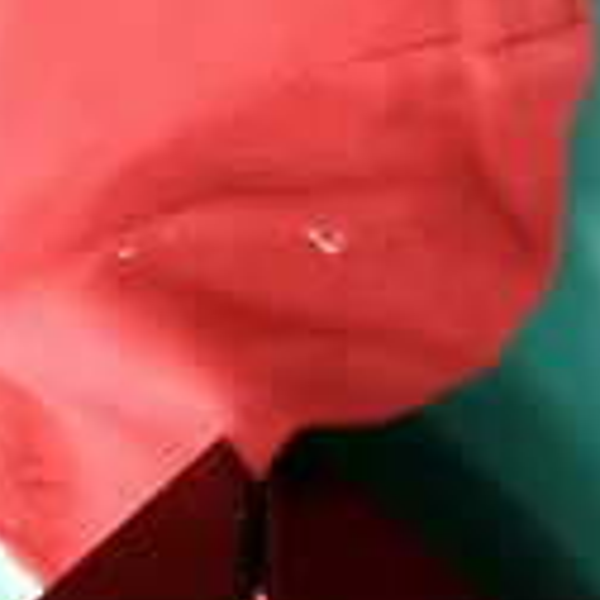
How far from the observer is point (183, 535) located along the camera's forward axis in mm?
123

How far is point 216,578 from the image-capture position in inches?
4.72

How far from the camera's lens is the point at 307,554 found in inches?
4.70

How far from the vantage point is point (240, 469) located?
0.471ft

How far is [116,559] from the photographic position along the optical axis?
0.12 metres

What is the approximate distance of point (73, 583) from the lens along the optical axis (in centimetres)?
11.1

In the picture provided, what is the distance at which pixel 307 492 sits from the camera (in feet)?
0.45

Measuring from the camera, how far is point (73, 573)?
0.374 feet

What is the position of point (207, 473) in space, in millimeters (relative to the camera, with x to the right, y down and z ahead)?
(-12, 23, 141)

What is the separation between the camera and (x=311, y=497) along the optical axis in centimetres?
13.4
